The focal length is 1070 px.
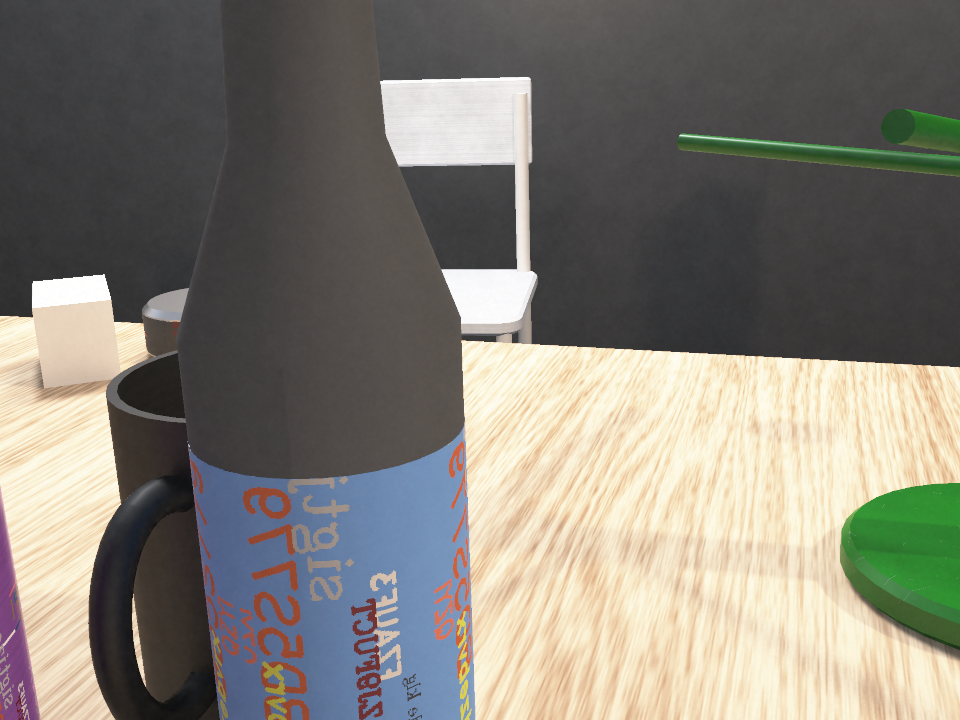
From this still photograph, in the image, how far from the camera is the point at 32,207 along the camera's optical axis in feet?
10.149

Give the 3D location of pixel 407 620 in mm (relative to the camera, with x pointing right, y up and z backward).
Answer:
(-15, -54, -223)

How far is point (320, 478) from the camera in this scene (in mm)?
208

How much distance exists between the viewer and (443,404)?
220mm

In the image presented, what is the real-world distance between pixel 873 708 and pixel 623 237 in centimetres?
262.5

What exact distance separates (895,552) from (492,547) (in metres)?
0.151

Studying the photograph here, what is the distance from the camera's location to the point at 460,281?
2158 mm

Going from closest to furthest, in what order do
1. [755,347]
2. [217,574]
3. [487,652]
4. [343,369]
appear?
[343,369]
[217,574]
[487,652]
[755,347]

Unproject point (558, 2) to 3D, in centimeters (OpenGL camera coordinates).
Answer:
(20.0, 91.3, -274.2)

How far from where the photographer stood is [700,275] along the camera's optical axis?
2898 mm

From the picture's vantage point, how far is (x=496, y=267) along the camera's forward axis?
9.730 ft

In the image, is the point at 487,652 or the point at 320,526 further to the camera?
the point at 487,652

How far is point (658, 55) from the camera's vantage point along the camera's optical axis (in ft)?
9.016

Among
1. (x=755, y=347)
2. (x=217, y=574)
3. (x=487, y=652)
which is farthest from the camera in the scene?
(x=755, y=347)

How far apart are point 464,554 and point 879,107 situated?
2.763m

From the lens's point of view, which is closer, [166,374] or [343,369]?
[343,369]

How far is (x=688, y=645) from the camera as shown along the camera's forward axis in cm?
35.7

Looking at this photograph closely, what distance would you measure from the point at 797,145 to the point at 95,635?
0.298 metres

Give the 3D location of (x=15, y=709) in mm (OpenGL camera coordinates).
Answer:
(-94, -71, -218)

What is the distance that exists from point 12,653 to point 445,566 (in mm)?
89

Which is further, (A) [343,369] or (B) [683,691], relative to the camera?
(B) [683,691]

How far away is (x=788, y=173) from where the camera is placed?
9.157ft

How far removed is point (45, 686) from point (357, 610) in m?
0.181
